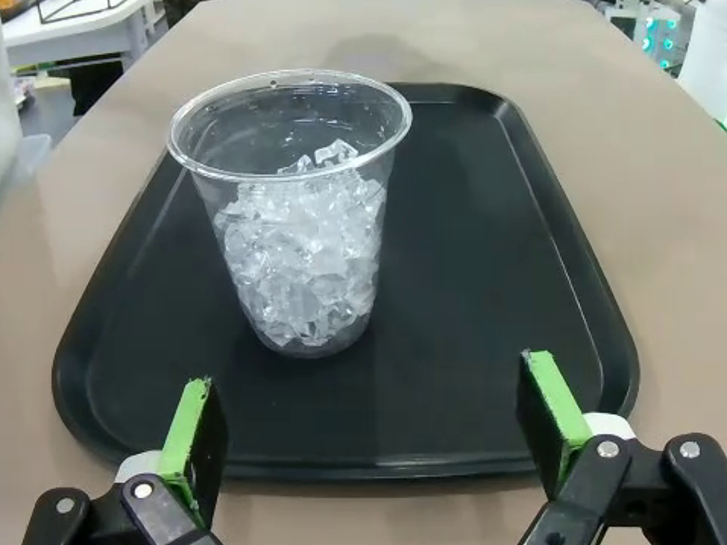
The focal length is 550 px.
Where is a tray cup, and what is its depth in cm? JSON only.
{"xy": [287, 152], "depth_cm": 23.2}
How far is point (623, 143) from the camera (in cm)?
38.4
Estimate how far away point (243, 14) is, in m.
0.654
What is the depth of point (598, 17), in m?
0.653
